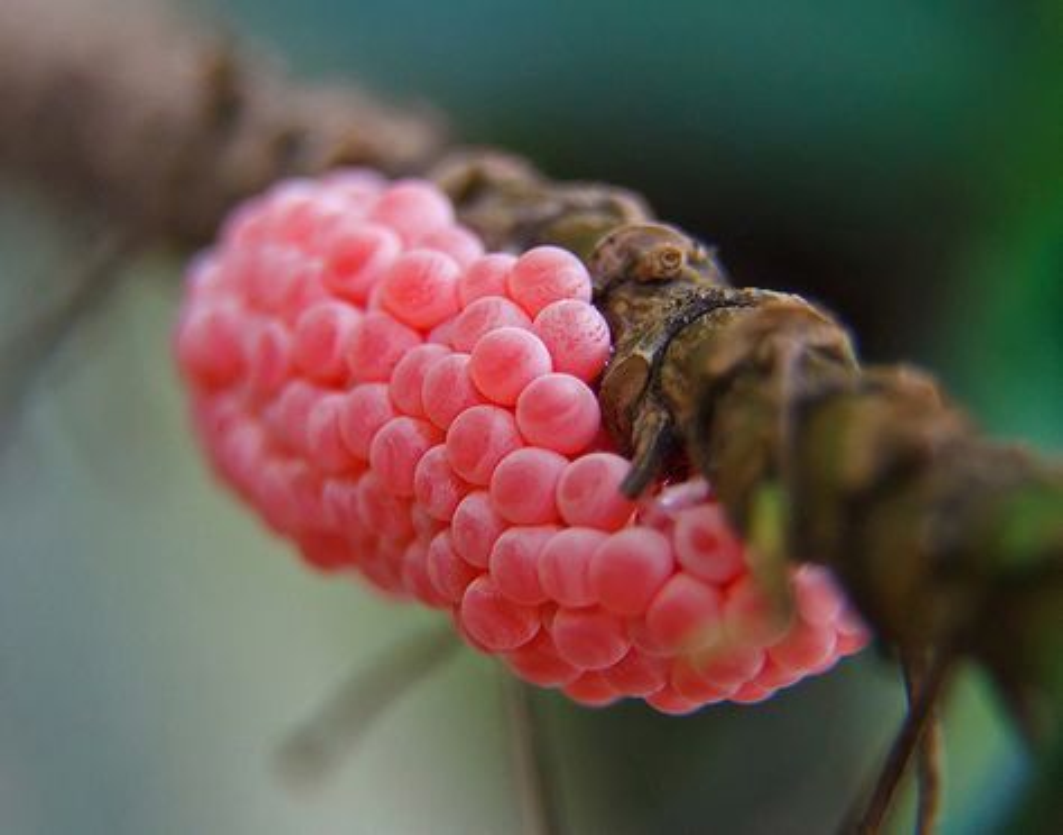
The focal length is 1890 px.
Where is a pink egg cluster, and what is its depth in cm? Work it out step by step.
Pixel: (474, 447)
Edge pixels: (218, 245), (770, 690)
Size in the image = √((770 - 218)² + (690 - 245)²) = 709 px
Actual size ≈ 2.6 cm
Distance = focal length × actual size / size in the image = 1890 × 2.6 / 709 = 6.9 cm
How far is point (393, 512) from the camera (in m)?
0.073
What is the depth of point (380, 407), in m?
0.072
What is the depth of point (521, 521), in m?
0.066
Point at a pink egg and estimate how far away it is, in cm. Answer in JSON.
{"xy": [595, 492], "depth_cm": 6.4}
